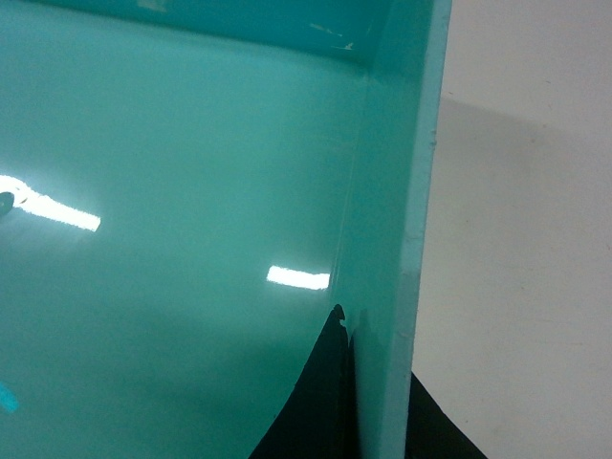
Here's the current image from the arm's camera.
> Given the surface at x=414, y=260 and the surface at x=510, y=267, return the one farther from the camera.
The surface at x=510, y=267 sits farther back.
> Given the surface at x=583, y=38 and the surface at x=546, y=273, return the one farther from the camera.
The surface at x=583, y=38 sits farther back.
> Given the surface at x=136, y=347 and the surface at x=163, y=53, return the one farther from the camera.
The surface at x=163, y=53 sits farther back.
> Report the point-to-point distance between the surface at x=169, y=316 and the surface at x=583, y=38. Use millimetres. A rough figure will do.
About 244 millimeters, straight-line.
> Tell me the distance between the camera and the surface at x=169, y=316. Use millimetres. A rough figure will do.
That's 158 millimeters.
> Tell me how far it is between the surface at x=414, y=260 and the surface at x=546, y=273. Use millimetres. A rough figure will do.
It comes to 129 millimeters.
